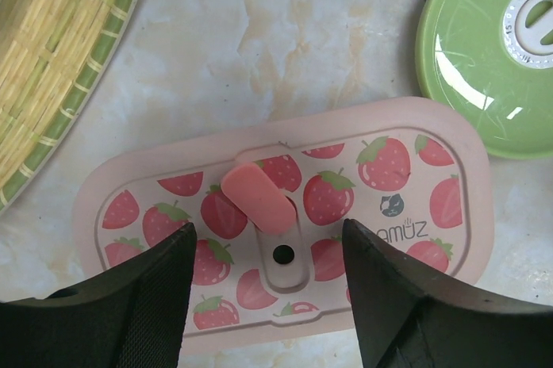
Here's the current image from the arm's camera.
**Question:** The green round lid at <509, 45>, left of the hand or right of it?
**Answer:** Right, that's it.

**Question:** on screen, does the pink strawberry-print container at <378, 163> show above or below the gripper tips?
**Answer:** The pink strawberry-print container at <378, 163> appears above the gripper tips in the image.

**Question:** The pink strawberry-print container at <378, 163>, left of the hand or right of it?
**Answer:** Right, that's it.

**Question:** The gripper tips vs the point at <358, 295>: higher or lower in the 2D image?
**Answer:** In the 2D image, the gripper tips appear higher than the point at <358, 295>.

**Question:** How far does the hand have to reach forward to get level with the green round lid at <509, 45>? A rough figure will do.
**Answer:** Around 0.08 metres to go.

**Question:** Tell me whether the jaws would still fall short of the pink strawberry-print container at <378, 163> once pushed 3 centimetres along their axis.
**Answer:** No

